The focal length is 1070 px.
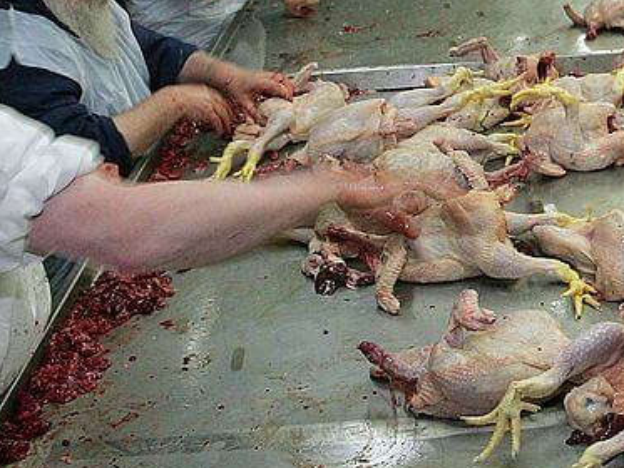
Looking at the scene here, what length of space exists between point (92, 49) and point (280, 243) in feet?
3.66

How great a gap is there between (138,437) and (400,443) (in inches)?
20.0

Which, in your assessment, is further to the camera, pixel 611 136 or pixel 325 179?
pixel 611 136

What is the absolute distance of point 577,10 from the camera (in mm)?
4423

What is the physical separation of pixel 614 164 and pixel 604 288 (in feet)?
2.42

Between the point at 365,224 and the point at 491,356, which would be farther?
the point at 365,224

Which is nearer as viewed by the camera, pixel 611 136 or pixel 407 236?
pixel 407 236

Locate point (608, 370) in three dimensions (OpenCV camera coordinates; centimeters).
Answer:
(58, 27, 204)

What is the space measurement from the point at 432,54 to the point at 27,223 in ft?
8.60

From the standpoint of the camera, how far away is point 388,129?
3.24 metres

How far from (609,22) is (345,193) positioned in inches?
94.8

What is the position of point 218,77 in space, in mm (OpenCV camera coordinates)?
(-313, -537, 3701)

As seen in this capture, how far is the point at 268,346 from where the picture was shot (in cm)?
239

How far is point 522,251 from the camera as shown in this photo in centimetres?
262

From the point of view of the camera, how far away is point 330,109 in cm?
347

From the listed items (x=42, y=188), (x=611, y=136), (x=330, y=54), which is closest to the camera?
(x=42, y=188)

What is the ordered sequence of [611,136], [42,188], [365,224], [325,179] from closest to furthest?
[42,188] < [325,179] < [365,224] < [611,136]

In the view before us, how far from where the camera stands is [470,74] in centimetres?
367

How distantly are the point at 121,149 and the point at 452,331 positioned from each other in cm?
131

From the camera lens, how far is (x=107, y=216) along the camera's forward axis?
184cm

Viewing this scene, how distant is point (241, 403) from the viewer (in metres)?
2.21

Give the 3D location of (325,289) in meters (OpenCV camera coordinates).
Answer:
(0.04, 0.13, 2.57)

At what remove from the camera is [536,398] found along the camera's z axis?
2043mm
